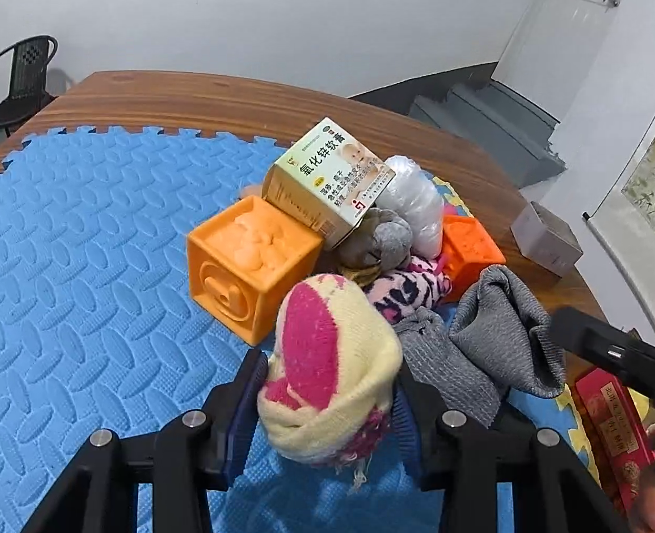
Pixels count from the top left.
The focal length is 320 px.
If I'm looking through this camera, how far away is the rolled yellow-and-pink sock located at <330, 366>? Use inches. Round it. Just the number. 3
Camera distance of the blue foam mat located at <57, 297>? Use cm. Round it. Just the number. 15
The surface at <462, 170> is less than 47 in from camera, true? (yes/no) yes
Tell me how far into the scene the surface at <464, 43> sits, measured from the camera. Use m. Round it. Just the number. 1.55
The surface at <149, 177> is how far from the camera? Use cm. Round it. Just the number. 26
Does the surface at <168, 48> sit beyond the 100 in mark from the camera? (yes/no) no
